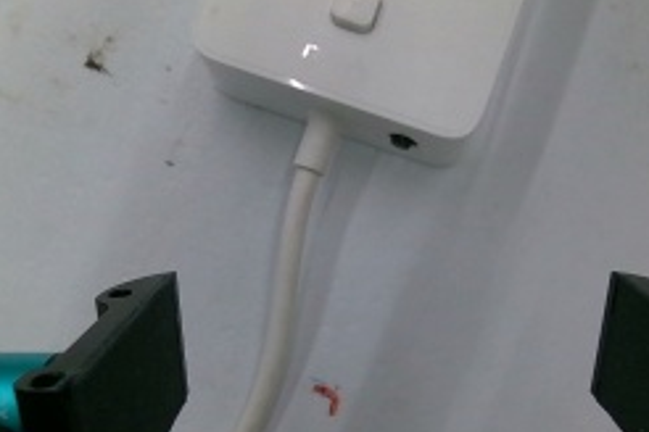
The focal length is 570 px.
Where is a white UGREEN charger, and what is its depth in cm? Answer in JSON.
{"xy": [381, 56], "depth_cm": 15.9}
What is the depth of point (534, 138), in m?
0.185
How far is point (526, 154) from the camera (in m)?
0.185
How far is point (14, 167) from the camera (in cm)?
19.3
